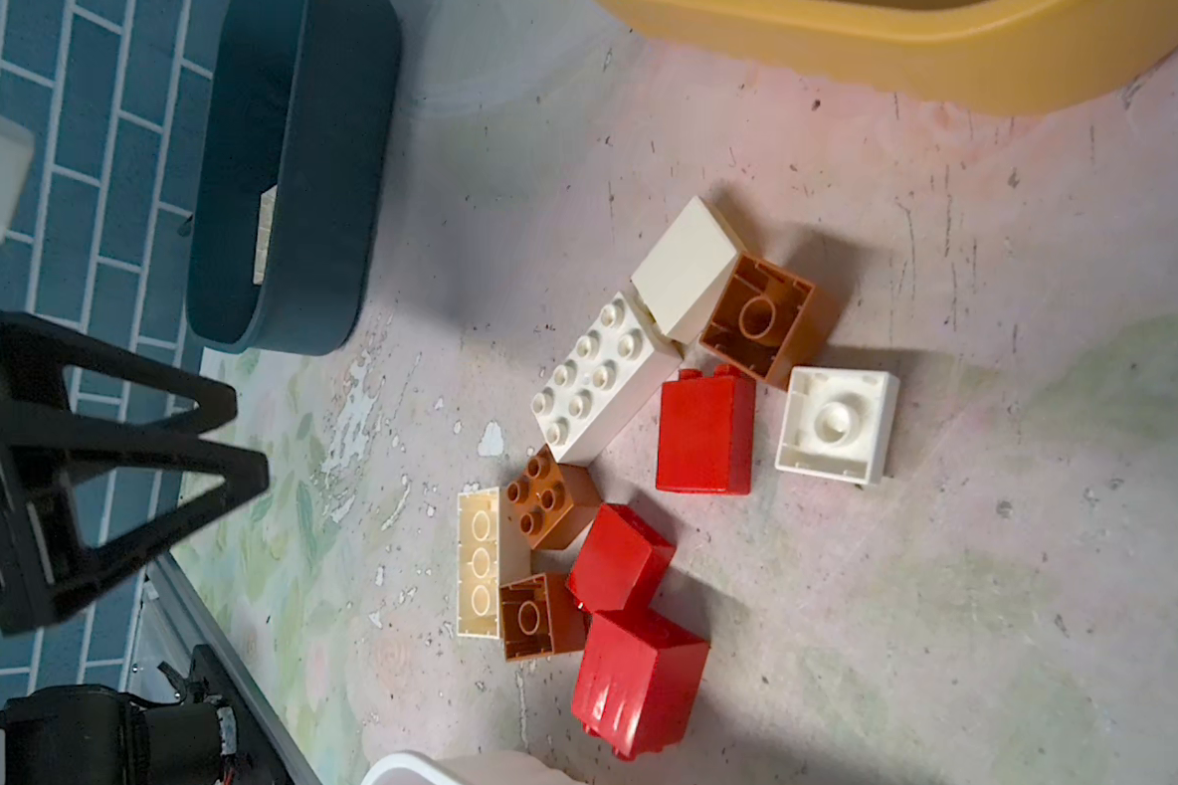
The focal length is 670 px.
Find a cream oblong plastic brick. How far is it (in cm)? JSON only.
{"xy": [621, 359], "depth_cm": 26.8}
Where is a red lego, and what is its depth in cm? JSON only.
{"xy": [707, 409], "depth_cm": 24.0}
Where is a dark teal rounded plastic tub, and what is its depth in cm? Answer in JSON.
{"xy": [309, 32], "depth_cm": 38.0}
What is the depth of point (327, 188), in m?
0.41
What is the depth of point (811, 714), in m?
0.22
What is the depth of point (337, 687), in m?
0.44
